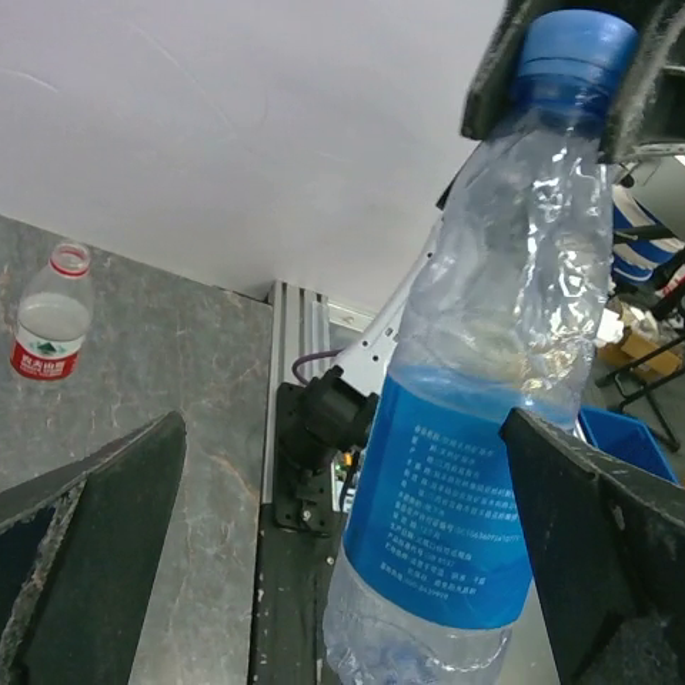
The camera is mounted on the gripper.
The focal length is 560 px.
Prompt: Would moving the blue bottle at 431,578 leftward in the camera view bring it horizontally closer to the blue cap at 577,43?
Response: no

Prompt: On the horizontal interval spanning the centers of the blue cap at 577,43 and the blue bottle at 431,578, which end, left or right, is the blue bottle at 431,578 at?
Response: left

Prompt: If you rotated this photo by 180 degrees, would the blue cap at 577,43 be the higher of the two, compared with the blue bottle at 431,578?
Response: no

